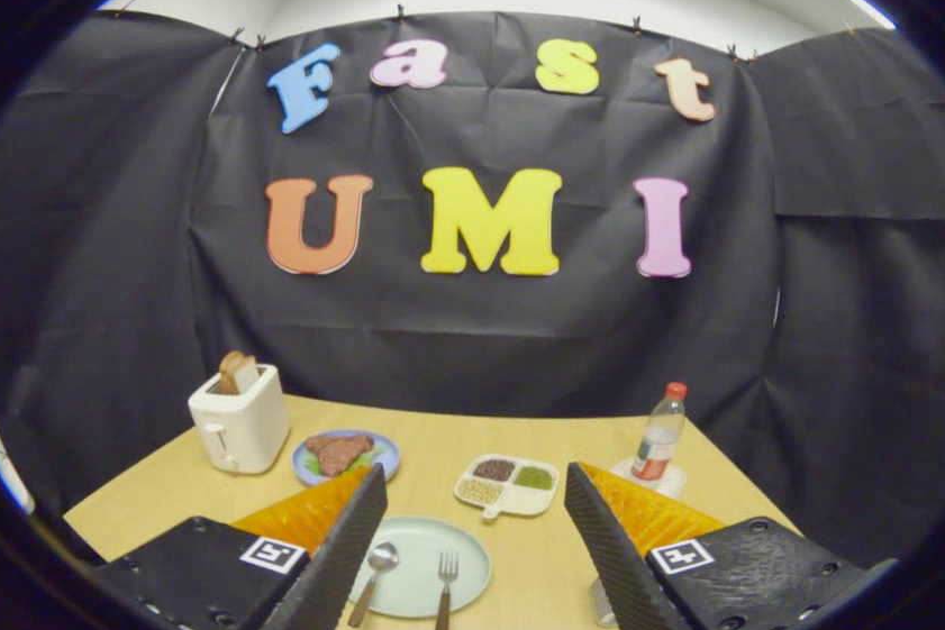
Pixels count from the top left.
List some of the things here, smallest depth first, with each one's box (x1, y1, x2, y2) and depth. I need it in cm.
1. white toaster: [189, 364, 290, 474], 44.9 cm
2. plastic bottle: [630, 382, 688, 482], 48.8 cm
3. white divided tray: [454, 454, 560, 521], 50.2 cm
4. cooked meat: [306, 433, 374, 477], 54.6 cm
5. blue plate: [292, 429, 400, 486], 59.6 cm
6. orange letter: [655, 58, 716, 122], 84.3 cm
7. orange letter: [265, 175, 373, 274], 84.5 cm
8. yellow letter: [535, 38, 600, 94], 84.7 cm
9. yellow letter: [421, 166, 562, 275], 89.6 cm

